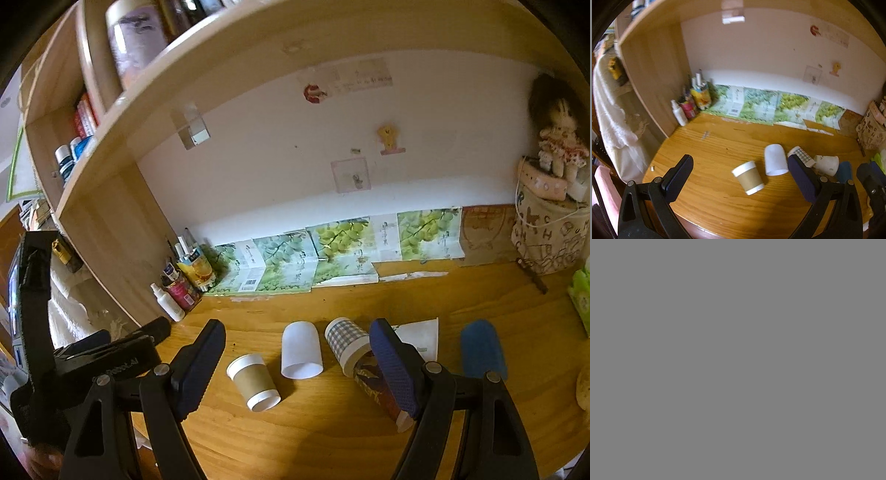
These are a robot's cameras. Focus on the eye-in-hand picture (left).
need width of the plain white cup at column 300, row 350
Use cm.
~6.4 cm.

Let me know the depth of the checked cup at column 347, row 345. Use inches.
~11.9 in.

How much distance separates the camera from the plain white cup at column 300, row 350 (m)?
~0.331 m.

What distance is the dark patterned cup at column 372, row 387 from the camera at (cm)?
~24.5 cm.

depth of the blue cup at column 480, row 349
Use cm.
~21.6 cm.

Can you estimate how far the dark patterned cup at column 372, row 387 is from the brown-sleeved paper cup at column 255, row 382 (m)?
~0.171 m.

